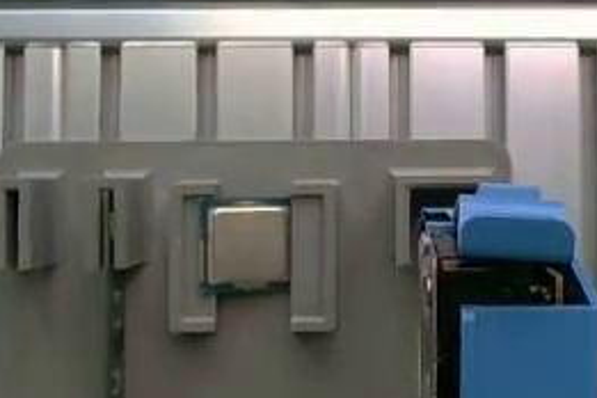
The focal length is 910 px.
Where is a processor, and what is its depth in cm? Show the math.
Position in the image: (245, 243)
Edge pixels: (247, 204), (247, 289)
Span in pixels = 289 - 204 = 85 px
Physical span: about 3.3 cm
Depth = focal length * physical span / span in pixels = 910 * 3.3 / 85 = 35.3 cm
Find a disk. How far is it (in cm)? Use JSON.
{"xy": [524, 373], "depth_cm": 12.1}
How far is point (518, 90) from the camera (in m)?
0.38
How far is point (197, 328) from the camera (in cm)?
35.0
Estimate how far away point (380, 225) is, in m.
0.37
